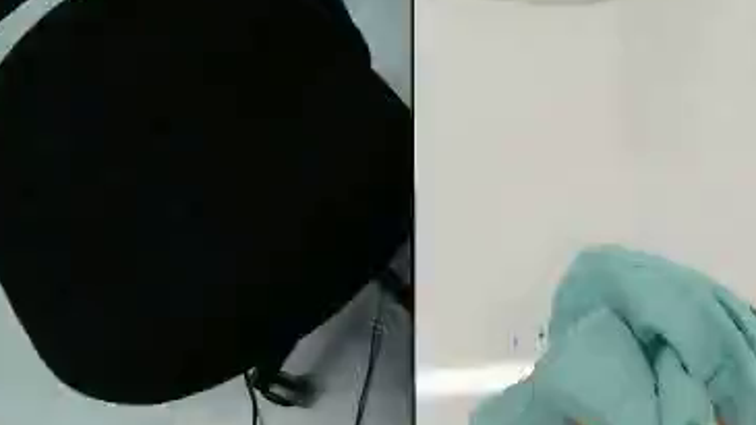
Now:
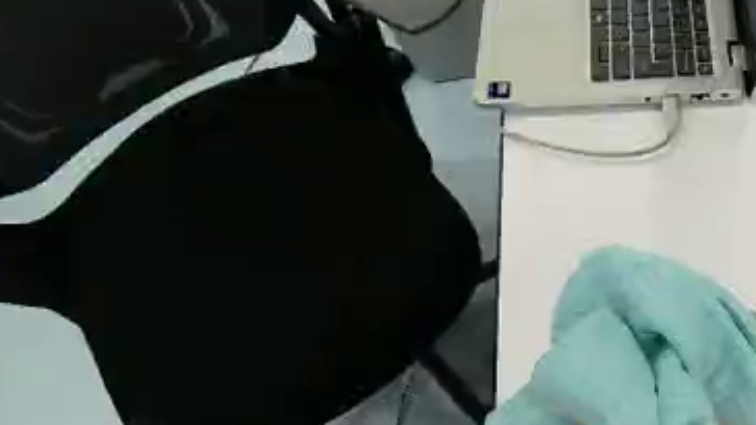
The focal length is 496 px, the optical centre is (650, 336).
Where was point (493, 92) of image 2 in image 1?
out of view
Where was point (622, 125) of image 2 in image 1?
out of view
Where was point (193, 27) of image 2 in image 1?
out of view
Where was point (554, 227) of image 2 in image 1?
[481, 85]
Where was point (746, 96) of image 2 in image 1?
out of view
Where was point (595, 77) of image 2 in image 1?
out of view
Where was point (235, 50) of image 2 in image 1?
out of view
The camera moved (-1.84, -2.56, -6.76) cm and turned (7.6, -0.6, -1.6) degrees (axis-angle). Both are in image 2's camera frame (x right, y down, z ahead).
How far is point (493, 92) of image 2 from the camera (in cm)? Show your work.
In image 1: out of view, so can't triangulate
Estimated depth ≈ 39.8 cm
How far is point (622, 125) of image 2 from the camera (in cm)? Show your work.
In image 1: out of view, so can't triangulate
Estimated depth ≈ 39.9 cm
